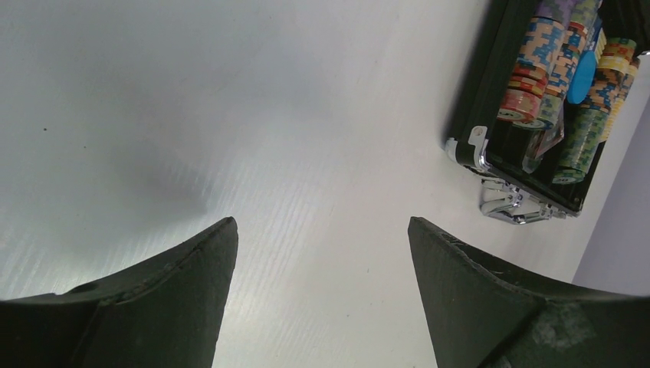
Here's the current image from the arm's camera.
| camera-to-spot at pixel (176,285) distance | 88mm |
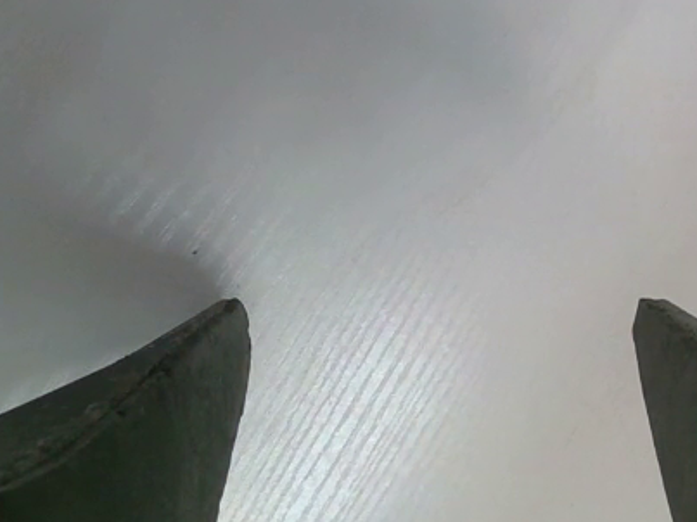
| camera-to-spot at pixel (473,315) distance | 192mm |
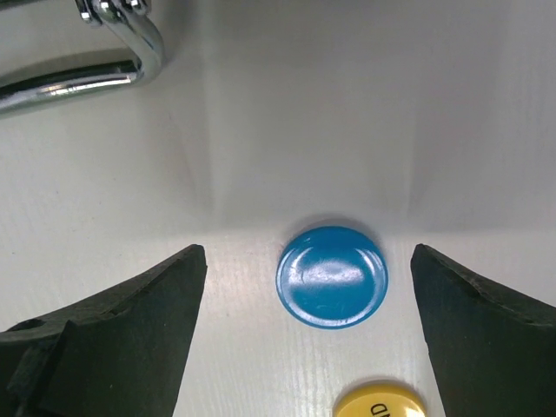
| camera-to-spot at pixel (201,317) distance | 183mm |
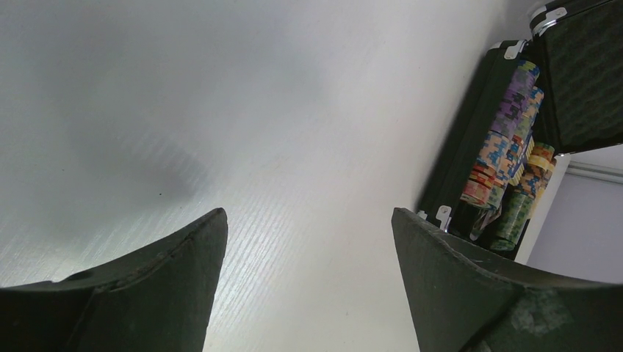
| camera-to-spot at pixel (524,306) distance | 57mm |
